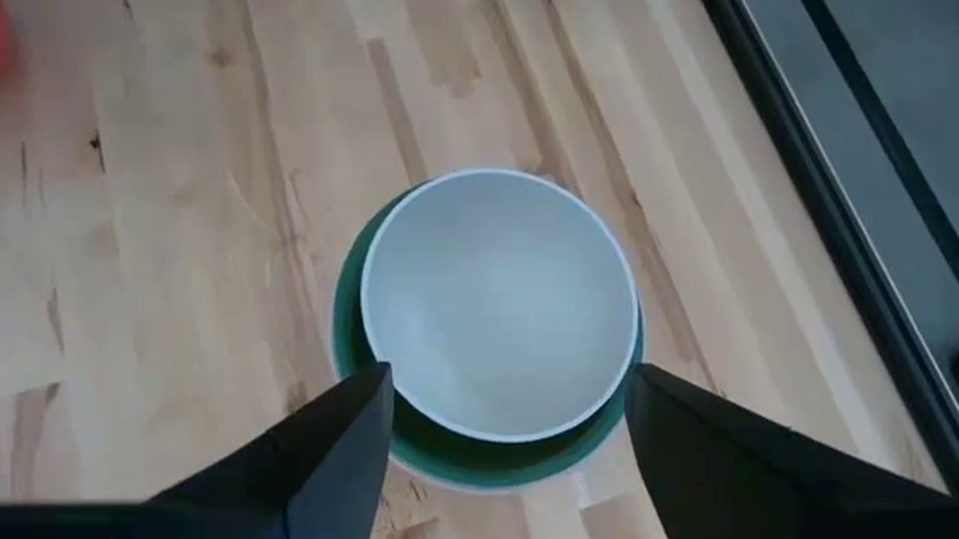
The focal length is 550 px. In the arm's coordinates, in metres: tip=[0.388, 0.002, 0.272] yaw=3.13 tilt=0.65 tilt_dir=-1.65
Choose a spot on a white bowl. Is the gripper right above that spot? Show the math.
White bowl: at (496, 298)
Spot straight below the gripper: (466, 434)
Offset right in the image ≈ 0.018 m
Offset up in the image ≈ 0.076 m
Image right, in the arm's axes = (cos(yaw), sin(yaw)) = (cos(3.13), sin(3.13)) = (-1.000, 0.012)
Image up, in the arm's axes = (-sin(yaw), cos(yaw)) = (-0.012, -1.000)
Move = offset right × image right + offset up × image up = 0.018 × (-1.000, 0.012) + 0.076 × (-0.012, -1.000) = (-0.019, -0.076) m
New position = tip + move = (0.388, 0.002) + (-0.019, -0.076) = (0.369, -0.074) m
Length of the move = √((-0.019)² + (-0.076)²) = 0.078 m
Lined up (within 0.02 m)? 0.078 ≥ 0.02, so no
